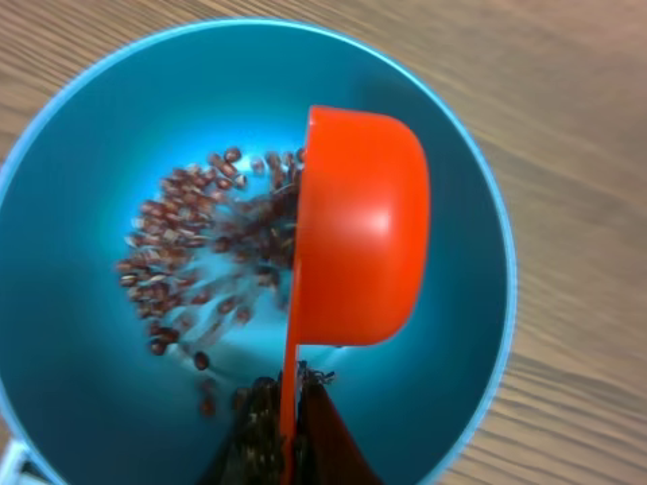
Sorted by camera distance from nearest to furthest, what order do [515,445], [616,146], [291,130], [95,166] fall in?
[95,166] < [291,130] < [515,445] < [616,146]

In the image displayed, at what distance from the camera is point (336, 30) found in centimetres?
25.4

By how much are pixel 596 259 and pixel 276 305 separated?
19.0 centimetres

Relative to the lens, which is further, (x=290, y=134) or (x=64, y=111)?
(x=290, y=134)

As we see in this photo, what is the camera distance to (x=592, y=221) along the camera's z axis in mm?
262

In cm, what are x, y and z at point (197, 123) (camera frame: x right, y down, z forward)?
(-5.2, -4.9, 17.6)

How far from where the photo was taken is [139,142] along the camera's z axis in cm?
16.7

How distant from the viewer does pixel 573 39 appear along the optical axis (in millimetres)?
272

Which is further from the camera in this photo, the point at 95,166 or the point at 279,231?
the point at 279,231

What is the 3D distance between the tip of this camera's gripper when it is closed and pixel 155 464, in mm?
89

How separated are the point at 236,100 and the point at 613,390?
25.5 centimetres

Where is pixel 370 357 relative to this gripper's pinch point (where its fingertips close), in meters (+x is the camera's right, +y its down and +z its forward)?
(0.025, 0.015, 0.095)

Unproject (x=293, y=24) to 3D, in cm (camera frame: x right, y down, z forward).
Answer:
(-1.0, -7.0, 13.9)

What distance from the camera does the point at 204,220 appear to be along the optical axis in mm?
190

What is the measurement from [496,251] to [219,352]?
121 millimetres

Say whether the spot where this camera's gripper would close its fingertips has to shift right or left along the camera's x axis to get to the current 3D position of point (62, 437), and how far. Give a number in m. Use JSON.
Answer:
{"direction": "left", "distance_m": 0.076}

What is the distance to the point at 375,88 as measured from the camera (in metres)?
0.152

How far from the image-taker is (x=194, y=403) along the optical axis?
18.1 centimetres

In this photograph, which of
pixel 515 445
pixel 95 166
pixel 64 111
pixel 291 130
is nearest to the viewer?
pixel 64 111

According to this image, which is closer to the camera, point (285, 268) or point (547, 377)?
point (285, 268)

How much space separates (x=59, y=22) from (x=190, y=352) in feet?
0.653

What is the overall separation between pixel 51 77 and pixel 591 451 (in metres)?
0.362

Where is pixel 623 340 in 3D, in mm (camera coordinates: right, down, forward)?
(170, 56, 257)

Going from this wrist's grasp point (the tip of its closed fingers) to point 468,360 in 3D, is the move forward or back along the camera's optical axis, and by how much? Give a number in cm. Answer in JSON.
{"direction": "forward", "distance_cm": 5.5}

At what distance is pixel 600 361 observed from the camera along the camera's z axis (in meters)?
0.254

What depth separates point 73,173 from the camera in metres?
0.149

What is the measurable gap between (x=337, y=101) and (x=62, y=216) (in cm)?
10.9
